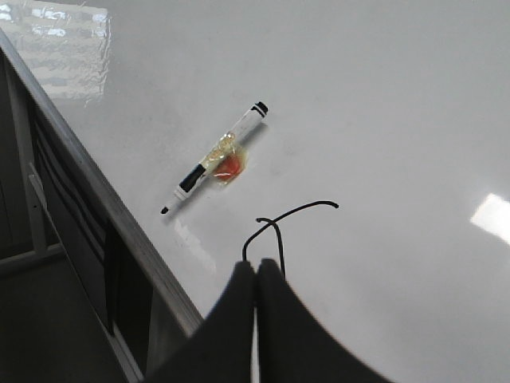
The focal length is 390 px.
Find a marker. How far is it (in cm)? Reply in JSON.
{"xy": [257, 112], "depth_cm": 38.2}
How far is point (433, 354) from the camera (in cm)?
25.8
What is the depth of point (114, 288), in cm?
63.5
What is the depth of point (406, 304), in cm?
27.6
